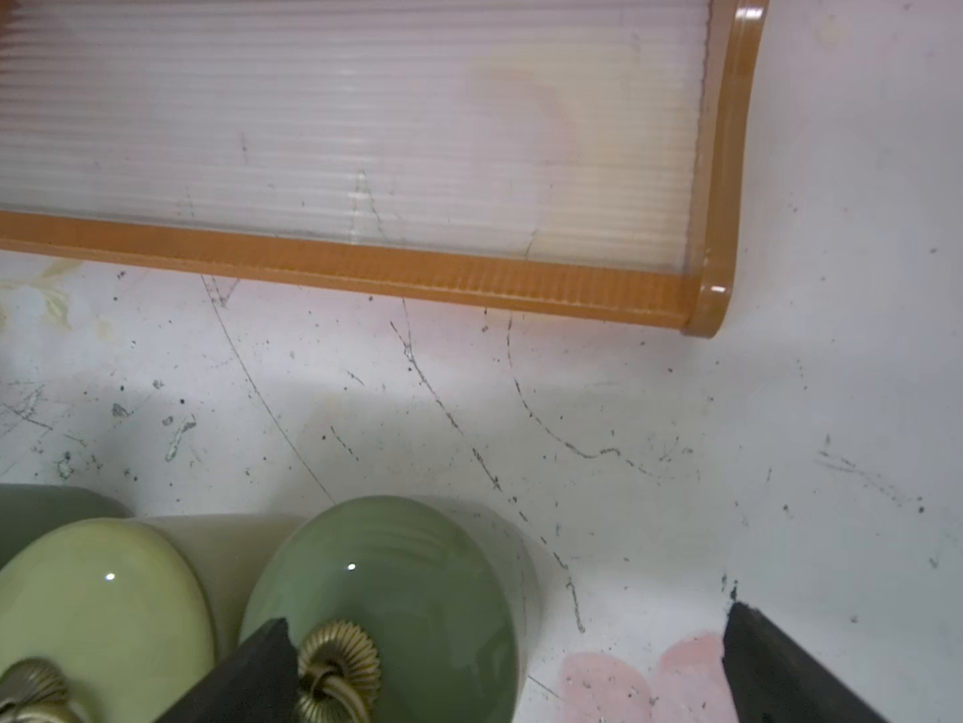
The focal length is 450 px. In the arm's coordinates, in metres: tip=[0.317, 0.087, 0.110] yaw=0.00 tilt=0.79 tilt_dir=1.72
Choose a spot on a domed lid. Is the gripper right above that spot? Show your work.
Domed lid: at (97, 603)
Where the gripper would land: (540, 594)
Error right in the image ≈ -0.105 m
Error up in the image ≈ 0.004 m
Image right, in the arm's axes = (cos(yaw), sin(yaw)) = (cos(0.00), sin(0.00)) = (1.000, 0.000)
Image up, in the arm's axes = (-sin(yaw), cos(yaw)) = (0.000, 1.000)
Move = error right * image right + error up * image up = -0.105 * (1.000, 0.000) + 0.004 * (0.000, 1.000) = (-0.105, 0.004) m
New position = tip + move = (0.317, 0.087) + (-0.105, 0.004) = (0.212, 0.091) m
Distance to move = sqrt((-0.105)^2 + 0.004^2) = 0.105 m
Lined up (within 0.02 m)? 0.105 >= 0.02, so no
